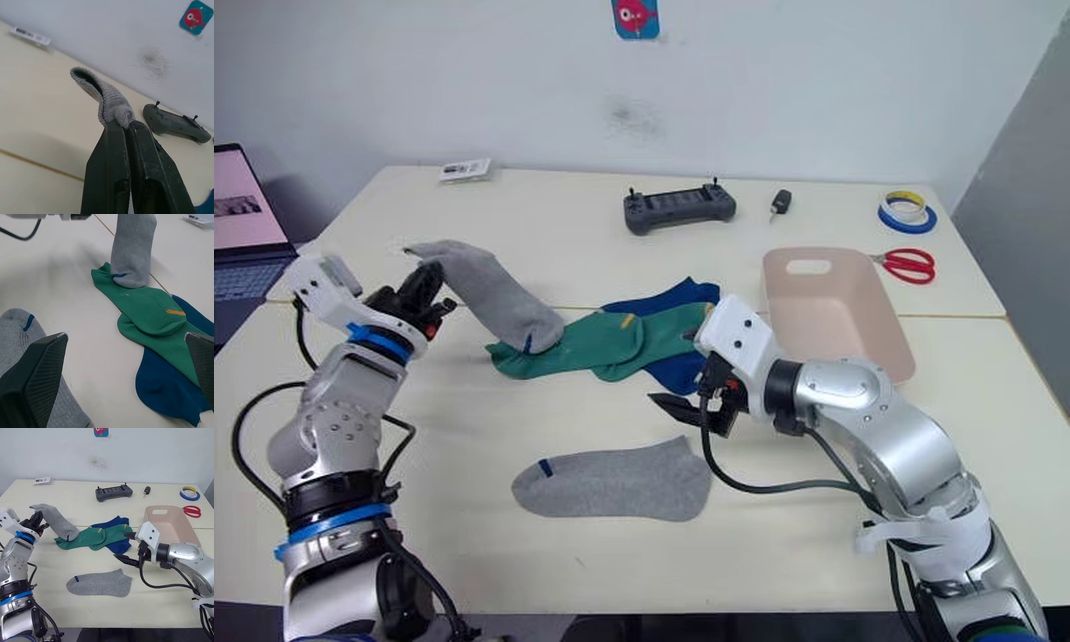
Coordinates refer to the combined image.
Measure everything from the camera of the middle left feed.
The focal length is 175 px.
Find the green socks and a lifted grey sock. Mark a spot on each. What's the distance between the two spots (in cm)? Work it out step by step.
Green socks: pixel (149, 309), depth ≈ 28.3 cm
Lifted grey sock: pixel (134, 245), depth ≈ 32.2 cm
Offset in the image plane ≈ 12.5 cm
Depth offset = 32.2 − 28.3 = 3.9 cm
Straight-line distance = √(offset in the image plane² + depth offset²) = √(12.5² + 3.9²) = 13.1 cm
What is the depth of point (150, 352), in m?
0.247
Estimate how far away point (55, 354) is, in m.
0.083
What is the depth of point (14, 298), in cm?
29.0
